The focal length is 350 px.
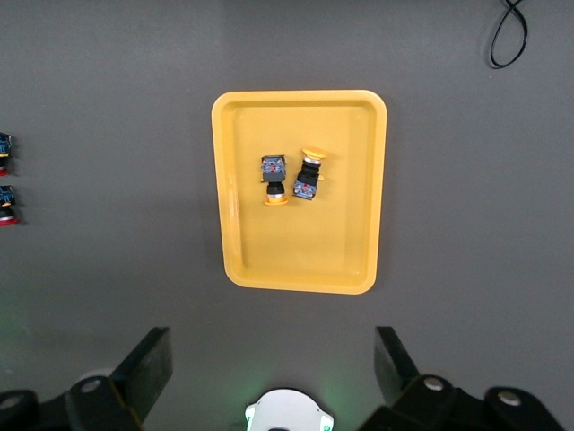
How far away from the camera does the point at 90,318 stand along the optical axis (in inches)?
29.95

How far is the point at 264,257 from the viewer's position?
641 millimetres

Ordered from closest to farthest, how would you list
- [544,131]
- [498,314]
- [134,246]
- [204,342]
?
[544,131] < [498,314] < [134,246] < [204,342]

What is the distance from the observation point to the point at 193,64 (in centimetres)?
55.2

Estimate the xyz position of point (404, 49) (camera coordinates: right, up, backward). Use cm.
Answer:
(16.6, 24.1, -49.9)

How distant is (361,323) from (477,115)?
1.332 feet

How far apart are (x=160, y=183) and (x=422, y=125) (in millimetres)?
455

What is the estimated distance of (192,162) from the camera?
1.987 feet

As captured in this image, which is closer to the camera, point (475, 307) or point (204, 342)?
point (475, 307)

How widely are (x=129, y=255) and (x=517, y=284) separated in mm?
713

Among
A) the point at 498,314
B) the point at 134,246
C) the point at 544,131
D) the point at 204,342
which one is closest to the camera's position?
the point at 544,131

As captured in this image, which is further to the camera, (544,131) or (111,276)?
(111,276)

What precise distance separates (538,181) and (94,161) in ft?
2.46

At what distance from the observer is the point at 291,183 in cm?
58.7

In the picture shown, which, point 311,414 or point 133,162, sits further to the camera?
point 311,414

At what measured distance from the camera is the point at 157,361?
136mm

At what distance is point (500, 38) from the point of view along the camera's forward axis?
47.5 cm

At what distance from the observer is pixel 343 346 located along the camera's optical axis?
0.68m

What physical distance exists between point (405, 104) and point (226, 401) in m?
0.71

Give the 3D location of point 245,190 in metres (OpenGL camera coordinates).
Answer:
(-0.077, 0.045, -0.603)

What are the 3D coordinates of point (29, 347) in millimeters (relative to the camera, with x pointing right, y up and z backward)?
(-621, -313, -821)

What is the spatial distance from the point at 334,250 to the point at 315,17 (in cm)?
36.9

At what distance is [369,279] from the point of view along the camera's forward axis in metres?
0.59
